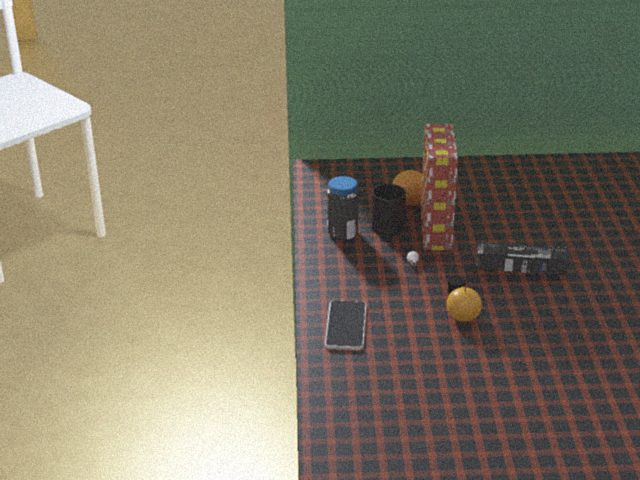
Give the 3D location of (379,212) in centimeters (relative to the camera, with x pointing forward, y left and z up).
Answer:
(230.4, -12.6, 5.8)

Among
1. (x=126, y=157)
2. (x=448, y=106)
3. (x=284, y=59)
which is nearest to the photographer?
(x=448, y=106)

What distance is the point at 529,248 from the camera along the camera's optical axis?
2.208 meters

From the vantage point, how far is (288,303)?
3.247m

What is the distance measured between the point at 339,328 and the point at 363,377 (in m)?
0.141

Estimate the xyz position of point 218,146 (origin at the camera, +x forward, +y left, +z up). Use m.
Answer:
(4.134, 0.386, 0.355)

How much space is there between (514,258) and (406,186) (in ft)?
1.062

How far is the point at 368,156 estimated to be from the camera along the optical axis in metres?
2.699

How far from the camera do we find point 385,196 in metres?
2.355

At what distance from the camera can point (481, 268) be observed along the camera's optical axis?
2.214 meters

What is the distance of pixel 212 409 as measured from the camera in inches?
111.90

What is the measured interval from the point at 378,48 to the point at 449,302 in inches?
30.17

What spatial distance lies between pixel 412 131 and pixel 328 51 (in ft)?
0.969

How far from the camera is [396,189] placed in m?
2.341

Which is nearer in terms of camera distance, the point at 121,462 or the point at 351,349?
the point at 351,349

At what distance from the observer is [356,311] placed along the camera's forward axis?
2081 mm

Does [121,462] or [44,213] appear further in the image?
[44,213]

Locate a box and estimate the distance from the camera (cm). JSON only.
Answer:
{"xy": [522, 258], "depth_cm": 218.6}

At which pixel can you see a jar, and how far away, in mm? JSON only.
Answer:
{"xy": [342, 208], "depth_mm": 2270}
